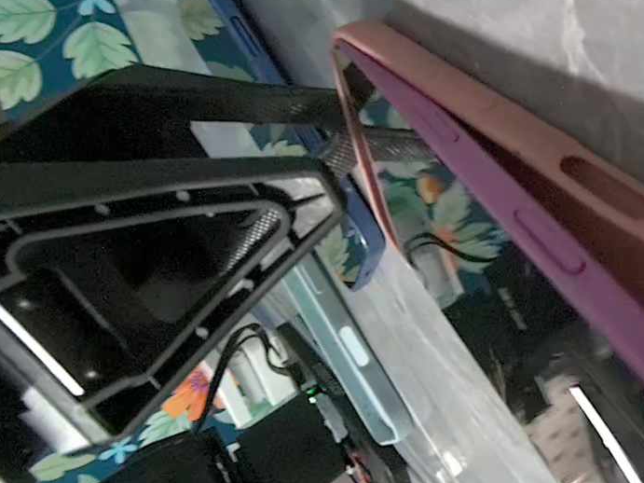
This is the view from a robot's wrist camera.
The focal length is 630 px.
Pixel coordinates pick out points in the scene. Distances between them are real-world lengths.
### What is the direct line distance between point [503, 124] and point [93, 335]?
0.115 m.

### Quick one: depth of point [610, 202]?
0.099 m.

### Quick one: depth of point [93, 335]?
0.187 m.

